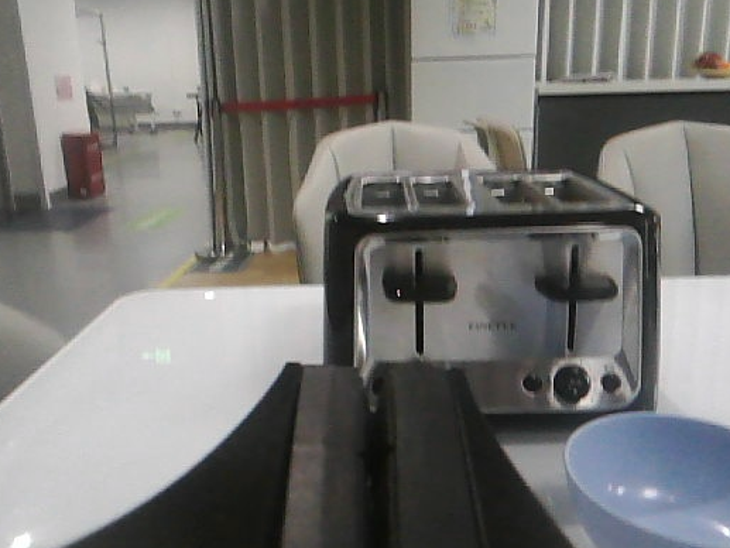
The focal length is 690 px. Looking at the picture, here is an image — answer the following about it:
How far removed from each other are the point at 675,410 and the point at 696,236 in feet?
3.167

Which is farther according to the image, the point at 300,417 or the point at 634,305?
the point at 634,305

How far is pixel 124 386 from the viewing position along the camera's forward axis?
25.59 inches

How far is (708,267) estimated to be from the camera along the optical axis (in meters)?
1.412

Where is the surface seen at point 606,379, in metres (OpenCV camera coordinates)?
(0.183, 0.079, 0.525)

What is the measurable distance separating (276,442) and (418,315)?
1.406 ft

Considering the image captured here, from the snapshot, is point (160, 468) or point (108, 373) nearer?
point (160, 468)

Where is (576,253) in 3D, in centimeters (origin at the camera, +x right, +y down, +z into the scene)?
(15.5, -1.5, 50.6)

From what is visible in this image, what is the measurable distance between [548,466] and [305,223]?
96.9 cm

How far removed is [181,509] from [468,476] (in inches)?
1.34

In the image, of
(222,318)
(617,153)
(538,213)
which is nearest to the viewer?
(538,213)

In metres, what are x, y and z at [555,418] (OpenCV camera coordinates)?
(0.145, 0.110, 0.528)

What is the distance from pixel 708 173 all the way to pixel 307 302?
98.1 cm

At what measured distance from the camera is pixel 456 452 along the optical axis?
9.1cm

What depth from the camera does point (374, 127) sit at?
63.26 inches

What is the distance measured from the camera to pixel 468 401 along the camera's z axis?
0.105 m

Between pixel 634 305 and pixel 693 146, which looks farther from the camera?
pixel 693 146

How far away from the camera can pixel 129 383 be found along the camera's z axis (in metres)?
0.657

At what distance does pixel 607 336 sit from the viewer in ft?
1.714

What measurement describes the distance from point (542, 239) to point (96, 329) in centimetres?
53.0

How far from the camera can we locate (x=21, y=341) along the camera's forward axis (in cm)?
73.5

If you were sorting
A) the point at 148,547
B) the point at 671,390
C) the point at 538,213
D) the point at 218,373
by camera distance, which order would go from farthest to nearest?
the point at 218,373 → the point at 671,390 → the point at 538,213 → the point at 148,547

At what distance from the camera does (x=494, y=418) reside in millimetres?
531
